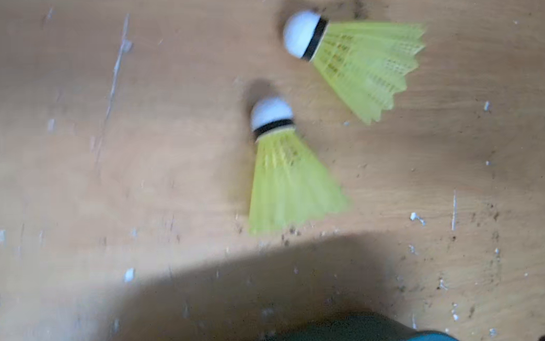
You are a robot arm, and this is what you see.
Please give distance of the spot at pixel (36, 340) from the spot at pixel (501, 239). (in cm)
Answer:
Roughly 37.3 centimetres
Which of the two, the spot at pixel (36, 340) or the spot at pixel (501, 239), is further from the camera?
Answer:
The spot at pixel (501, 239)
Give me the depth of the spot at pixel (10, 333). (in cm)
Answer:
Roughly 17.9 centimetres
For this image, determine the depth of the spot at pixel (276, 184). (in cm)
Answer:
Roughly 22.3 centimetres
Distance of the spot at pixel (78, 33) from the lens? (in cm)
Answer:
Roughly 18.7 centimetres
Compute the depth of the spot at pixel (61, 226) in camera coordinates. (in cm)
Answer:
Roughly 18.8 centimetres
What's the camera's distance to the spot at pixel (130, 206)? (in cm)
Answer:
Roughly 20.5 centimetres
